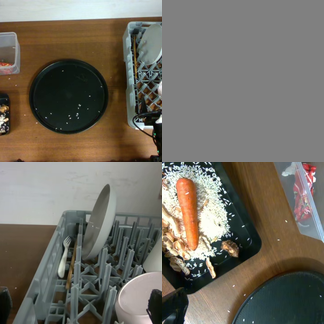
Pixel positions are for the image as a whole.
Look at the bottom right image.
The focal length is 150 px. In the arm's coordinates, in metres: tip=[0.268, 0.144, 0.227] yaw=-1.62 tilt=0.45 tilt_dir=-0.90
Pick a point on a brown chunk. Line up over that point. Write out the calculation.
Brown chunk: at (230, 247)
Going straight down, the gripper lands at: (221, 241)
Error right in the picture ≈ 0.017 m
Error up in the picture ≈ -0.011 m
Picture right, in the arm's axes = (cos(yaw), sin(yaw)) = (cos(-1.62), sin(-1.62)) = (-0.049, -0.999)
Picture up, in the arm's axes = (-sin(yaw), cos(yaw)) = (0.999, -0.049)
Move = error right * picture right + error up * picture up = 0.017 * (-0.049, -0.999) + (-0.011) * (0.999, -0.049) = (-0.012, -0.016) m
New position = tip + move = (0.268, 0.144) + (-0.012, -0.016) = (0.256, 0.128) m
Distance to move = sqrt((-0.012)^2 + (-0.016)^2) = 0.02000 m
Lined up before the move (within 0.02 m)? 0.02000 >= 0.02, so no
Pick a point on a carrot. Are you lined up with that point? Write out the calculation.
Carrot: at (190, 209)
Going straight down, the gripper lands at: (221, 241)
Error right in the picture ≈ -0.056 m
Error up in the picture ≈ 0.064 m
Picture right, in the arm's axes = (cos(yaw), sin(yaw)) = (cos(-1.62), sin(-1.62)) = (-0.049, -0.999)
Picture up, in the arm's axes = (-sin(yaw), cos(yaw)) = (0.999, -0.049)
Move = error right * picture right + error up * picture up = -0.056 * (-0.049, -0.999) + 0.064 * (0.999, -0.049) = (0.067, 0.053) m
New position = tip + move = (0.268, 0.144) + (0.067, 0.053) = (0.335, 0.197) m
Distance to move = sqrt(0.067^2 + 0.053^2) = 0.085 m
Lined up (within 0.02 m)? 0.085 >= 0.02, so no
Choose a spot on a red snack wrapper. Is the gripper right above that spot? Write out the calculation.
Red snack wrapper: at (300, 189)
Going straight down, the gripper lands at: (221, 241)
Error right in the picture ≈ 0.137 m
Error up in the picture ≈ 0.104 m
Picture right, in the arm's axes = (cos(yaw), sin(yaw)) = (cos(-1.62), sin(-1.62)) = (-0.049, -0.999)
Picture up, in the arm's axes = (-sin(yaw), cos(yaw)) = (0.999, -0.049)
Move = error right * picture right + error up * picture up = 0.137 * (-0.049, -0.999) + 0.104 * (0.999, -0.049) = (0.097, -0.142) m
New position = tip + move = (0.268, 0.144) + (0.097, -0.142) = (0.365, 0.002) m
Distance to move = sqrt(0.097^2 + (-0.142)^2) = 0.172 m
Lined up (within 0.02 m)? 0.172 >= 0.02, so no
